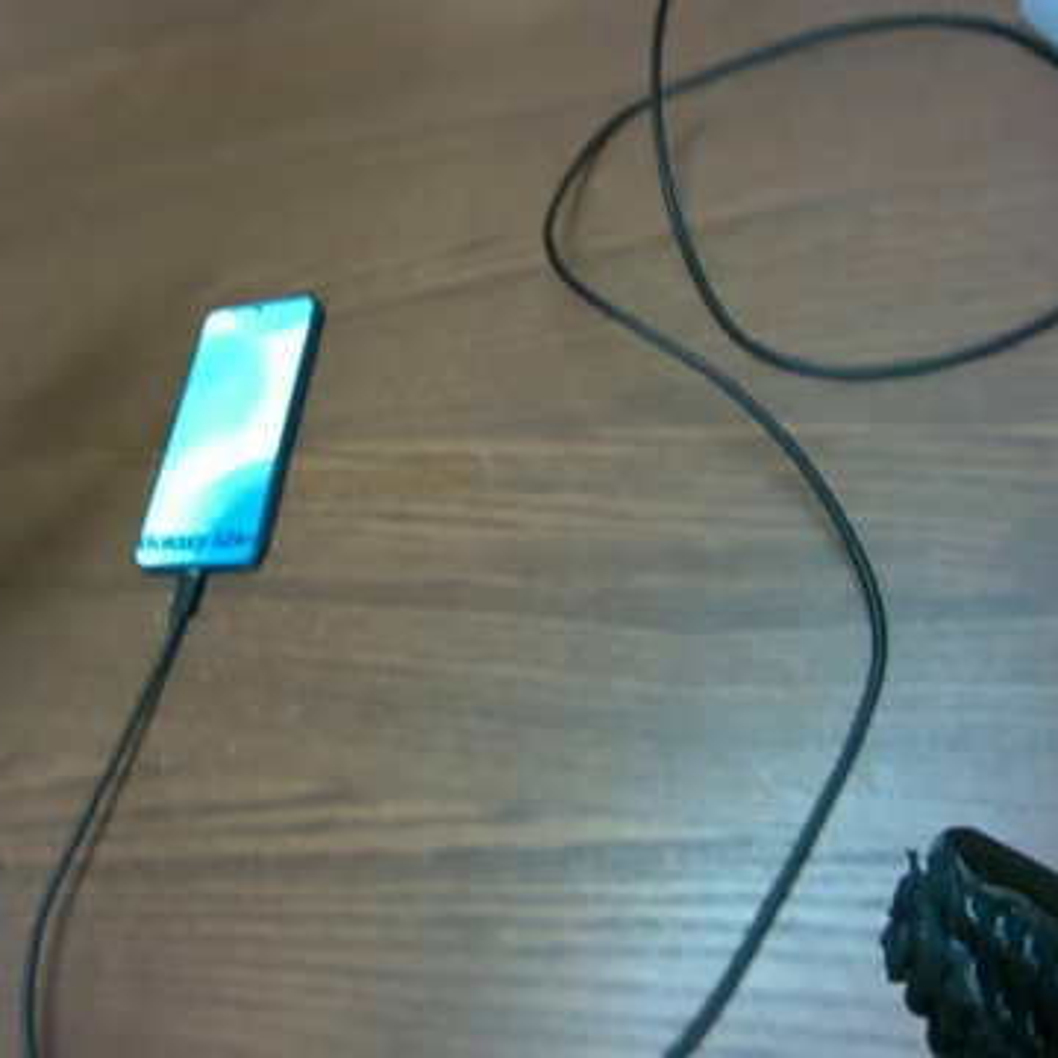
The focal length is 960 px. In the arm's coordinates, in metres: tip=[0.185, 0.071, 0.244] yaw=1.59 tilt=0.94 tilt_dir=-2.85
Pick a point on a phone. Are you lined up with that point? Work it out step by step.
Phone: pixel (245, 392)
Going straight down, the gripper lands at: (734, 961)
Gap right in the picture ≈ -0.219 m
Gap up in the picture ≈ 0.274 m
Picture right, in the arm's axes = (cos(yaw), sin(yaw)) = (cos(1.59), sin(1.59)) = (-0.019, 1.000)
Picture up, in the arm's axes = (-sin(yaw), cos(yaw)) = (-1.000, -0.019)
Move = gap right · picture right + gap up · picture up = -0.219 · (-0.019, 1.000) + 0.274 · (-1.000, -0.019) = (-0.270, -0.224) m
New position = tip + move = (0.185, 0.071) + (-0.270, -0.224) = (-0.085, -0.153) m
Length of the move = √((-0.270)² + (-0.224)²) = 0.351 m
Lined up (within 0.02 m)? 0.351 ≥ 0.02, so no
